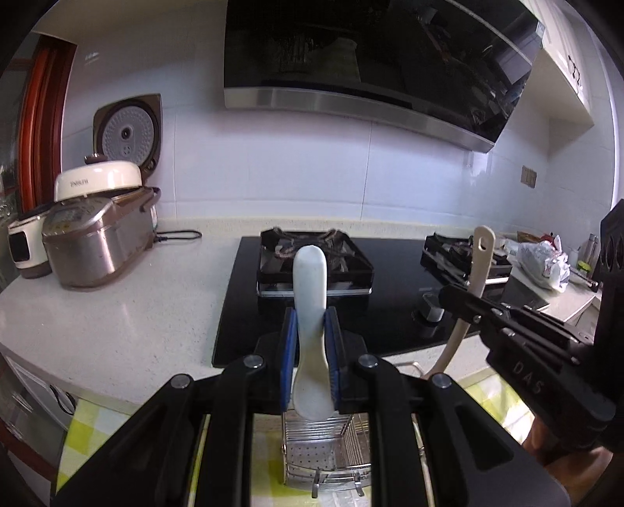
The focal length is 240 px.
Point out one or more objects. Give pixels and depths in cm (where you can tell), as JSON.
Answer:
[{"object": "white counter", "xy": [117, 312], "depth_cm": 31.7}, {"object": "range hood", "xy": [371, 78], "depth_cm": 46.8}, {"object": "plastic bag", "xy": [546, 265]}, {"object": "white rice scoop", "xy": [308, 281], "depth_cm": 11.7}, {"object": "metal wire utensil rack", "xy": [312, 464]}, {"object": "spoon", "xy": [482, 254], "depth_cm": 13.1}]

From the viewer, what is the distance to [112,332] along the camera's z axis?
27.5cm

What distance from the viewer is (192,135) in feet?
1.925

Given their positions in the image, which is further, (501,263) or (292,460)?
(501,263)

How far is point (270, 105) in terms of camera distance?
1.770 feet

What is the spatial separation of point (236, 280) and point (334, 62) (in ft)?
1.787

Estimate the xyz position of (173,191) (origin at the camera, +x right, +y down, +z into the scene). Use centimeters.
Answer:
(-43.1, -20.4, 64.8)

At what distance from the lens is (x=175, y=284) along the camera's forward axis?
424 millimetres

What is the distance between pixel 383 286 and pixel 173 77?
0.826m

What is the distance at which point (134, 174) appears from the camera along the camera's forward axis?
16.44 inches

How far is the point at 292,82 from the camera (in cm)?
47.0

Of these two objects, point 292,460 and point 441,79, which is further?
point 441,79

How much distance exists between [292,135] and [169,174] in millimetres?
399

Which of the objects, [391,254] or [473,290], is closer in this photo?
[473,290]

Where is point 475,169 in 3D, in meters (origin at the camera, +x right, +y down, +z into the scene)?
(0.678, -0.357, 0.775)

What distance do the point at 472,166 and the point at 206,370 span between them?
106.5cm

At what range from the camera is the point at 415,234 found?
801 millimetres

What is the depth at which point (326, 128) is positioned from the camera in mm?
649
